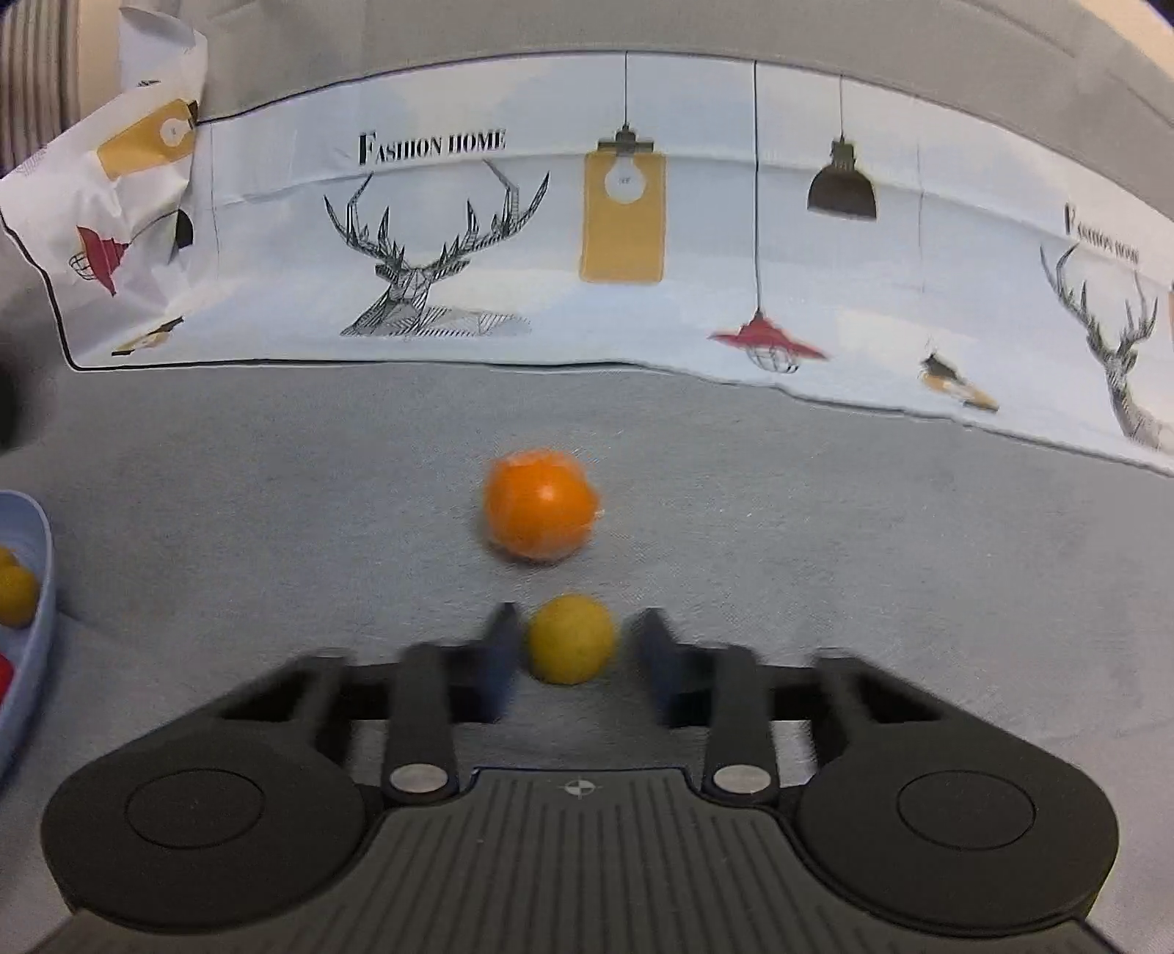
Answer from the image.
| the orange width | 3.8cm |
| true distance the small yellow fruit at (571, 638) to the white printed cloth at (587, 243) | 31.3cm |
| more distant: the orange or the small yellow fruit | the orange |
